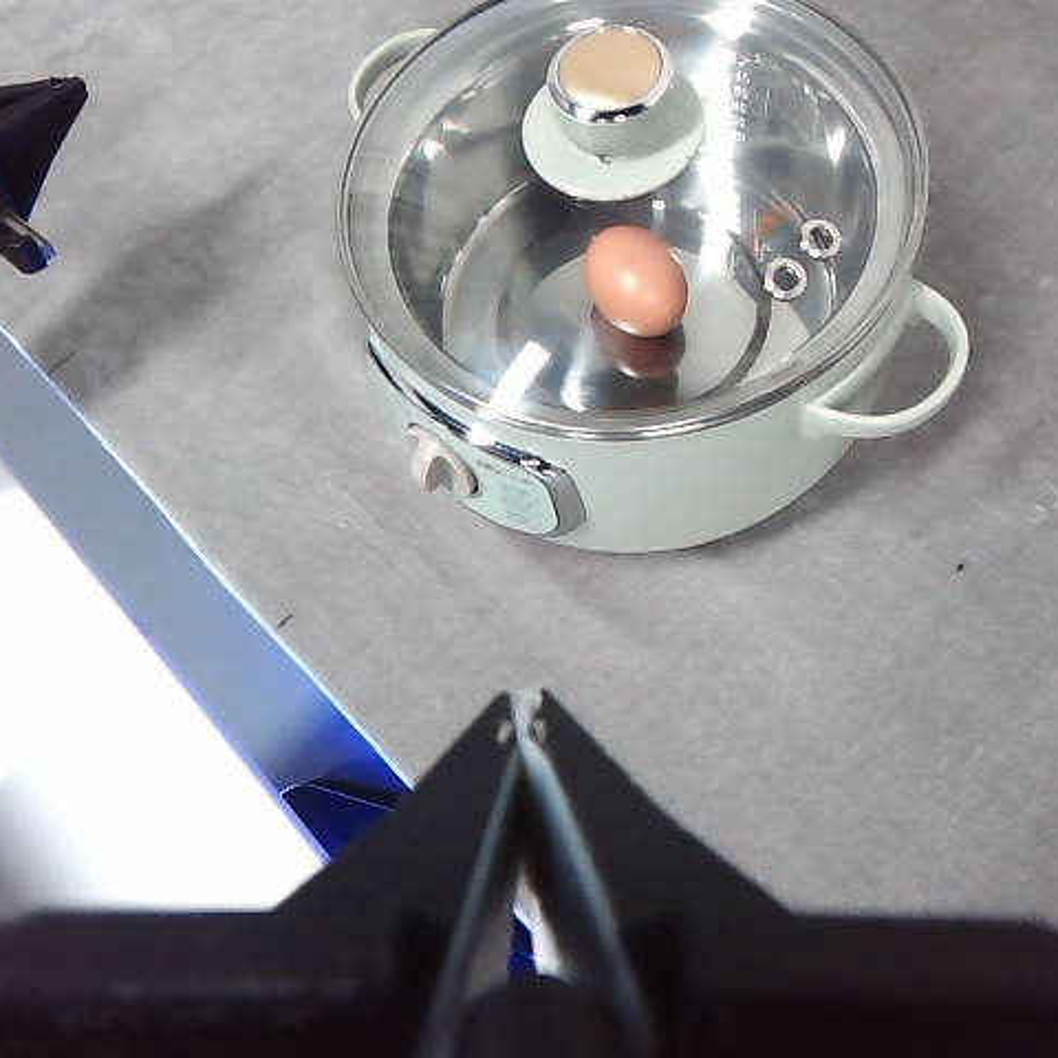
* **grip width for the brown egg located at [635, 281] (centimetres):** 4.2
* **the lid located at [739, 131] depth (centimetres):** 46.6
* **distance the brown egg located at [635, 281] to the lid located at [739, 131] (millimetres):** 87
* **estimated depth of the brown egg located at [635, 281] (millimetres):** 458
